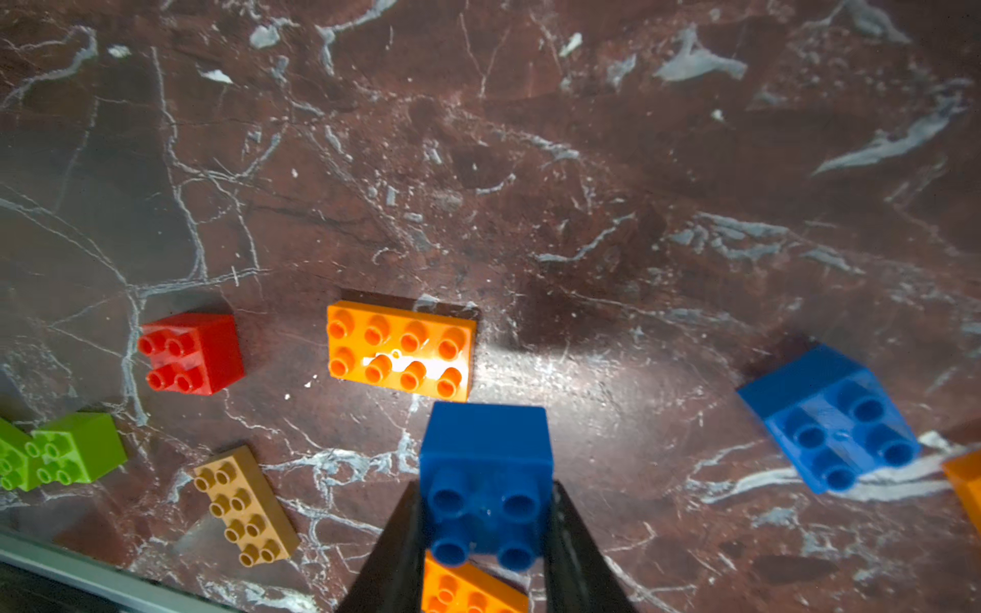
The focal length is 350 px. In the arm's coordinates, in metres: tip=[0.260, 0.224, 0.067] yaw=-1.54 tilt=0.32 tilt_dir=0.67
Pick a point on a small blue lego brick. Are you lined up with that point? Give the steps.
Small blue lego brick: pixel (825, 409)
Spot straight below the gripper: (484, 497)
Offset right in the image ~ 0.103 m
Offset up in the image ~ 0.016 m
Image right, in the arm's axes = (cos(yaw), sin(yaw)) = (cos(-1.54), sin(-1.54)) = (0.031, -1.000)
Image up, in the arm's axes = (-sin(yaw), cos(yaw)) = (1.000, 0.031)
Move = offset right * image right + offset up * image up = 0.103 * (0.031, -1.000) + 0.016 * (1.000, 0.031) = (0.019, -0.103) m
Target = tip + move = (0.260, 0.224) + (0.019, -0.103) = (0.279, 0.121) m
Distance to move = sqrt(0.019**2 + (-0.103)**2) = 0.105 m
Lined up (within 0.02 m)? 0.105 >= 0.02, so no
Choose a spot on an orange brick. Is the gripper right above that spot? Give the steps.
Orange brick: pixel (400, 350)
Spot straight below the gripper: (484, 497)
Offset right in the image ~ -0.045 m
Offset up in the image ~ 0.021 m
Image right, in the arm's axes = (cos(yaw), sin(yaw)) = (cos(-1.54), sin(-1.54)) = (0.031, -1.000)
Image up, in the arm's axes = (-sin(yaw), cos(yaw)) = (1.000, 0.031)
Move = offset right * image right + offset up * image up = -0.045 * (0.031, -1.000) + 0.021 * (1.000, 0.031) = (0.020, 0.046) m
Target = tip + move = (0.260, 0.224) + (0.020, 0.046) = (0.280, 0.270) m
Distance to move = sqrt(0.020**2 + 0.046**2) = 0.050 m
Lined up (within 0.02 m)? 0.050 >= 0.02, so no
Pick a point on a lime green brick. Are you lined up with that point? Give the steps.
Lime green brick: pixel (76, 443)
Spot straight below the gripper: (484, 497)
Offset right in the image ~ -0.243 m
Offset up in the image ~ -0.046 m (measured in the arm's xy plane; from this camera angle, the point appears above the landing spot)
Image right, in the arm's axes = (cos(yaw), sin(yaw)) = (cos(-1.54), sin(-1.54)) = (0.031, -1.000)
Image up, in the arm's axes = (-sin(yaw), cos(yaw)) = (1.000, 0.031)
Move = offset right * image right + offset up * image up = -0.243 * (0.031, -1.000) + (-0.046) * (1.000, 0.031) = (-0.054, 0.242) m
Target = tip + move = (0.260, 0.224) + (-0.054, 0.242) = (0.206, 0.466) m
Distance to move = sqrt((-0.054)**2 + 0.242**2) = 0.248 m
Lined up (within 0.02 m)? 0.248 >= 0.02, so no
